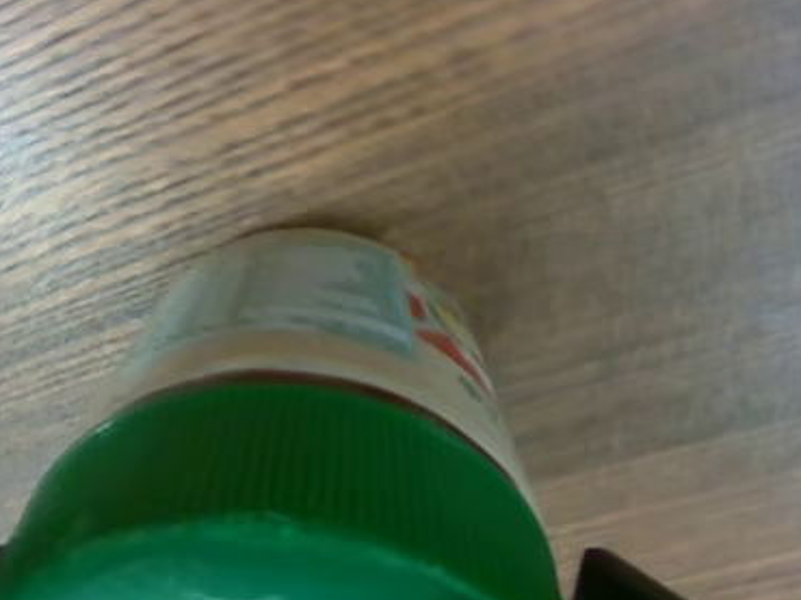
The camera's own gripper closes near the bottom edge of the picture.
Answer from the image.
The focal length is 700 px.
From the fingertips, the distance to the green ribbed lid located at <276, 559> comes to 37 mm.
